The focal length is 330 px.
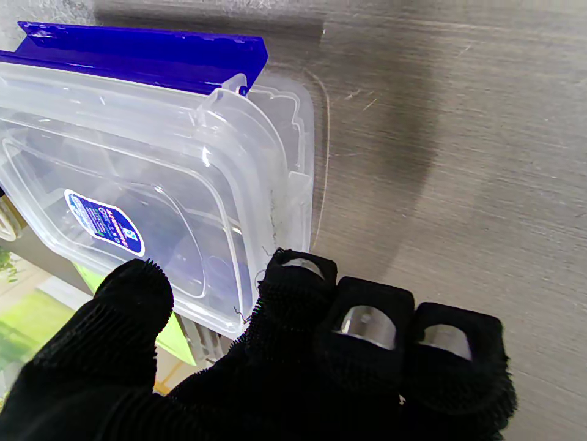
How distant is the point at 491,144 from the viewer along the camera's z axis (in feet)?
0.462

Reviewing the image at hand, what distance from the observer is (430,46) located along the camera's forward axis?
12.8 centimetres

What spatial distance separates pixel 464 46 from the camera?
0.408 ft

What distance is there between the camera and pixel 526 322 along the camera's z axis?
0.189 meters

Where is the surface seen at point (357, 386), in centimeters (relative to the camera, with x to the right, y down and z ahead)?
(1.5, 4.0, 8.1)

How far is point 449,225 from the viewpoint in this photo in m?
0.171

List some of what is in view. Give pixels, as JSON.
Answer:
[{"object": "blue clasp", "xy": [134, 54]}]

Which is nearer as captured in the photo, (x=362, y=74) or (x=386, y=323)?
(x=386, y=323)

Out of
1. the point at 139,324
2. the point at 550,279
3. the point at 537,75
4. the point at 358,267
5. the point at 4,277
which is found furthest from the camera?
the point at 4,277

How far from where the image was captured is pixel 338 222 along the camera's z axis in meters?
0.199

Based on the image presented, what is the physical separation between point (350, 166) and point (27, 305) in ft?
2.002

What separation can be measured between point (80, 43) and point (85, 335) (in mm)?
144

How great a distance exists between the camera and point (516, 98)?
0.421 ft

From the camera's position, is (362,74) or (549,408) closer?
(362,74)

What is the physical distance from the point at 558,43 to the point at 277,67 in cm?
9.9

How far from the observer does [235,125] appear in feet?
0.433

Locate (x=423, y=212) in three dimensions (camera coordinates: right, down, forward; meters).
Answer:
(0.063, -0.003, 0.173)

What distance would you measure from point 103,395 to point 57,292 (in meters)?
0.606
